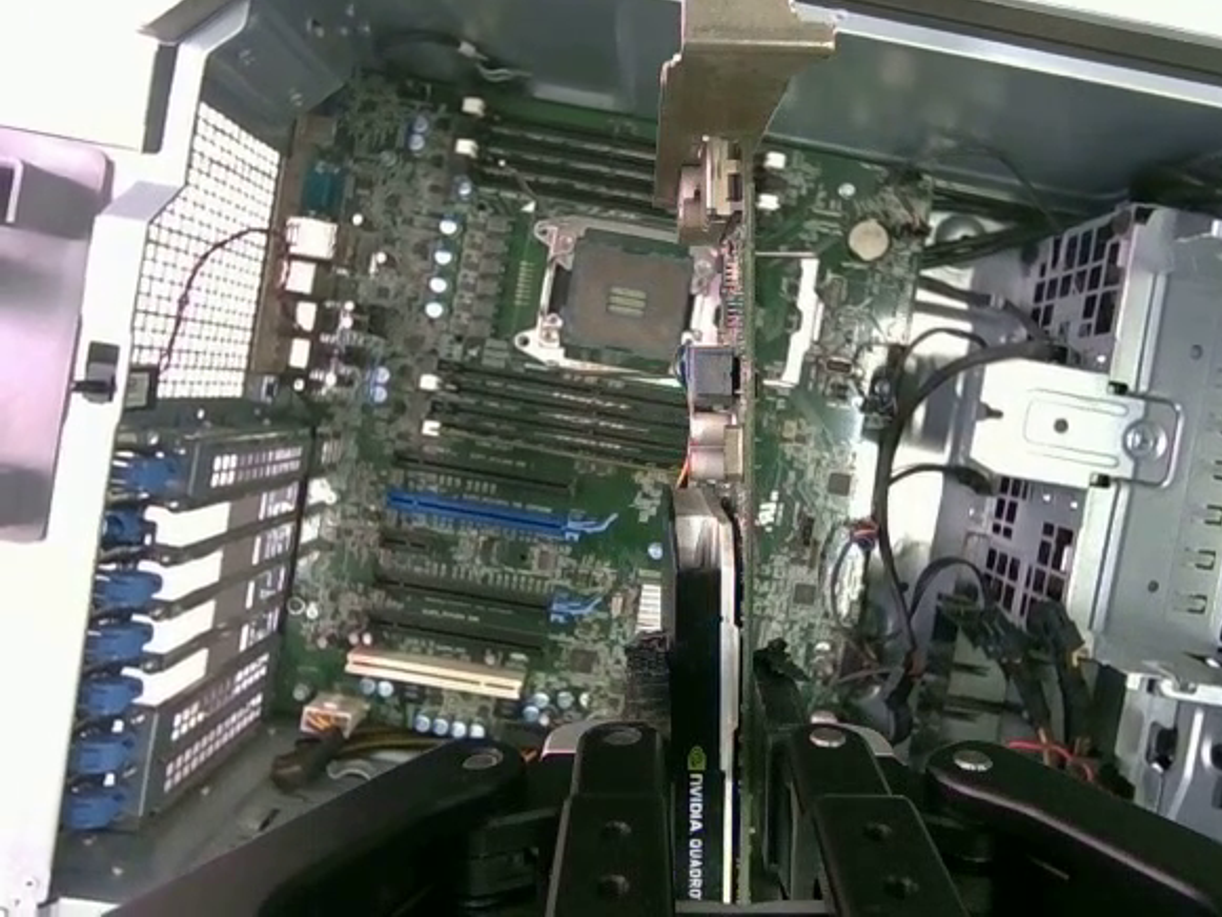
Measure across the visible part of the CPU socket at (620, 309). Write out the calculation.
True span ≈ 7.4 cm
Opposite edges: (610, 372), (634, 225)
Span in the image = sqrt((634 - 610)^2 + (372 - 225)^2) = 149 px
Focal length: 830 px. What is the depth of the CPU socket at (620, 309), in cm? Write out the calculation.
Distance = focal length * true span / span in the image = 830 * 7.4 / 149 = 41.2 cm
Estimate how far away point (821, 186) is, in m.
0.415
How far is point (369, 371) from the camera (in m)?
0.409
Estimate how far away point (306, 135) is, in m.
0.384
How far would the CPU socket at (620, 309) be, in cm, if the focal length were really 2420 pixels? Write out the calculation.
Distance = focal length * true span / span in the image = 2420 * 7.4 / 149 = 120.2 cm
